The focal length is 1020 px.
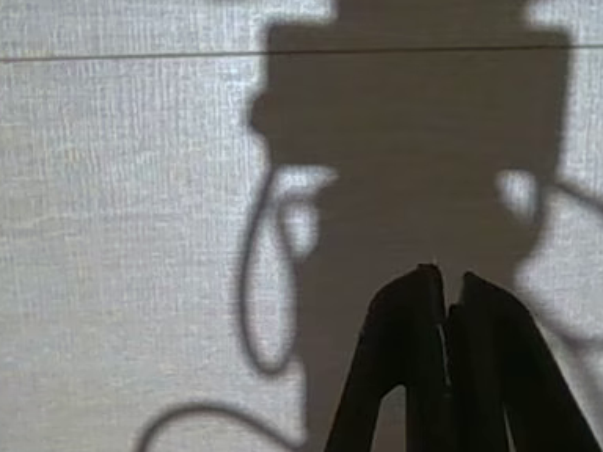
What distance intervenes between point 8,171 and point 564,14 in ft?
0.825

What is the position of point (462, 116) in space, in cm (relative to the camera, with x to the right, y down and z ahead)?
(7.1, -4.7, 45.1)

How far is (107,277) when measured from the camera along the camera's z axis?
0.478 meters

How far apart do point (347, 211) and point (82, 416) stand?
0.163 meters

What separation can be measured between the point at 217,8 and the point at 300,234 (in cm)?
10.3

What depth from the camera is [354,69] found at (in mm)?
451

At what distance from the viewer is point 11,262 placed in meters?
0.480

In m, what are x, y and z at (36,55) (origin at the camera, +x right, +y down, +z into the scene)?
(-0.113, -0.072, 0.460)

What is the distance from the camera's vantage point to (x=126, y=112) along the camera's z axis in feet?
1.516

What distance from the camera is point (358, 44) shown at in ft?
1.471

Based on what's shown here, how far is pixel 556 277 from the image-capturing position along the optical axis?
463 millimetres

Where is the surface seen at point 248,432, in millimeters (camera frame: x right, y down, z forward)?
(-25, 100, 489)

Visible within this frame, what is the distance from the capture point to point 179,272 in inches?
18.69

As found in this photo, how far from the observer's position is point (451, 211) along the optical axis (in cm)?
46.0

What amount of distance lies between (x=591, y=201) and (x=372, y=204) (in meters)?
0.097

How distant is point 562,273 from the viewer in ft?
1.516
